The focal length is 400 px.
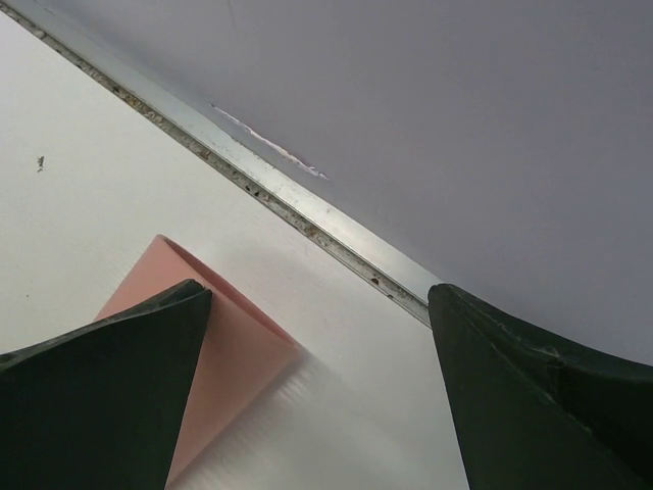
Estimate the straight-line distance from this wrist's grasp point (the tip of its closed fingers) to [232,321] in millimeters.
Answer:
34

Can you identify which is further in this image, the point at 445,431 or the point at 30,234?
the point at 30,234

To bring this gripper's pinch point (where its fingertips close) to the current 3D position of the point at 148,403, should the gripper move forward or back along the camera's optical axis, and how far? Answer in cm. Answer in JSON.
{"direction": "back", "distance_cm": 5.1}

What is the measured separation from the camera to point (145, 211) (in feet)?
0.852

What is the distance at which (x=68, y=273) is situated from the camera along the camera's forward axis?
24.4 centimetres

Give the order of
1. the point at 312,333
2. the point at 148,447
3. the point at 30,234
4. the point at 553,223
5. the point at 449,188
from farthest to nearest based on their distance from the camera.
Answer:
the point at 30,234, the point at 312,333, the point at 449,188, the point at 553,223, the point at 148,447

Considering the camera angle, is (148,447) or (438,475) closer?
(148,447)

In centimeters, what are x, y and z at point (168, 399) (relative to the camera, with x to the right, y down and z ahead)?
(-4.4, 4.4, 11.2)

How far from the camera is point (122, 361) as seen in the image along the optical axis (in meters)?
0.086

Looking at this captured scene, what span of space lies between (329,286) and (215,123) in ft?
0.490

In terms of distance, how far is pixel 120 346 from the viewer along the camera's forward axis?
87 millimetres

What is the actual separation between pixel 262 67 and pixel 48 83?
187 millimetres

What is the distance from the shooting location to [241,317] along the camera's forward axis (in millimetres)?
150

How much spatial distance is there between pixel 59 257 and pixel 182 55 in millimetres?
153

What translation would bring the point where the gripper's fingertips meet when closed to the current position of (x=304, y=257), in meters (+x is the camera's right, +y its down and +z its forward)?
(-0.010, -0.009, 0.100)

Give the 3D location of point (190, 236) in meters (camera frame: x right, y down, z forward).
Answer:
(-0.085, -0.004, 0.253)

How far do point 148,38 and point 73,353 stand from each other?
0.266 metres

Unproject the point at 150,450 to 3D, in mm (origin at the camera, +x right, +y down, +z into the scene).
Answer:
(-44, 53, 100)

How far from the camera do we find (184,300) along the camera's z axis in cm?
12.4

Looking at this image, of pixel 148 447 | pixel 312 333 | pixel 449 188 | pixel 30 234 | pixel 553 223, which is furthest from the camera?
pixel 30 234

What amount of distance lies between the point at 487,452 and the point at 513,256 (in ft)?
0.427

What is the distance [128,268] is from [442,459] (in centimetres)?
21.1

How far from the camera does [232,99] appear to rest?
10.42 inches

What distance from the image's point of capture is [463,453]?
0.115m

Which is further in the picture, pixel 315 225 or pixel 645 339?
pixel 315 225

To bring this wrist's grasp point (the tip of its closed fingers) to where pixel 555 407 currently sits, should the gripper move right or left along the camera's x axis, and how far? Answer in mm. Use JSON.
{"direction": "right", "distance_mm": 43}

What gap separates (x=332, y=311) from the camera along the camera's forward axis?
9.33 inches
